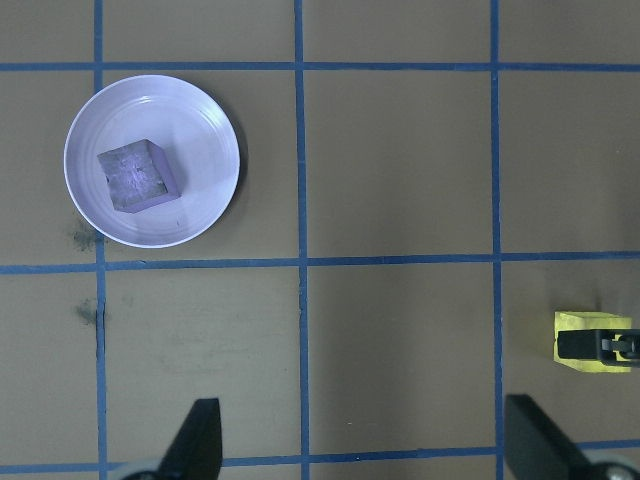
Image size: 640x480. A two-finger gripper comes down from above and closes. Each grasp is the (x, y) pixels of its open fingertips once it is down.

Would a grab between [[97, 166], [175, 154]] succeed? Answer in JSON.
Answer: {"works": true}

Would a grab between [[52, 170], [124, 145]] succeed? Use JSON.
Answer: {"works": false, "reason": "slips"}

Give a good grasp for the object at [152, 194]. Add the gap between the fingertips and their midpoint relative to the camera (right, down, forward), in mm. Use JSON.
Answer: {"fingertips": [[110, 207], [177, 162]], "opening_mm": 90, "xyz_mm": [-205, -59, 521]}

